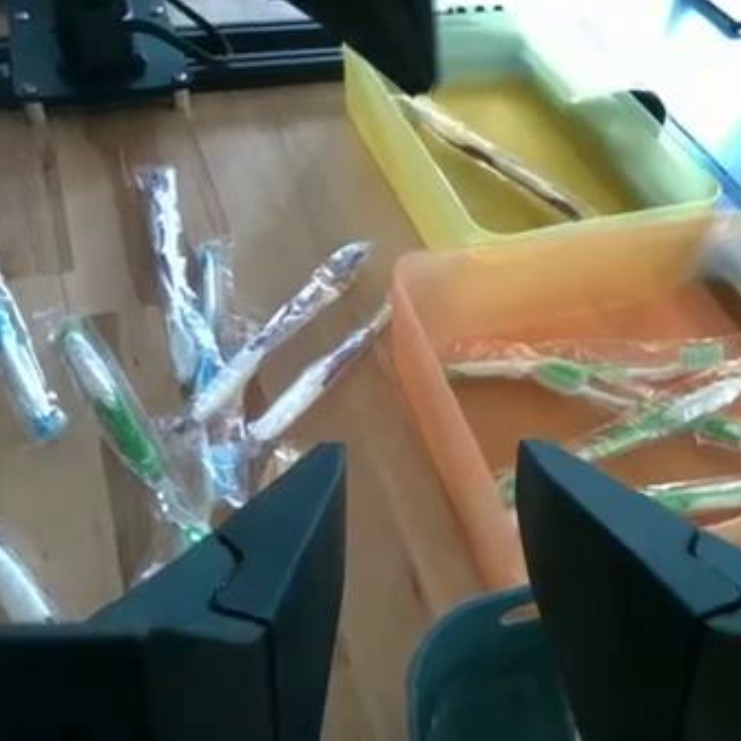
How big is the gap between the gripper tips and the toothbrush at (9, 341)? 34.1 cm
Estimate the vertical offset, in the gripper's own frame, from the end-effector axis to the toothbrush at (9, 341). 7.8 cm down
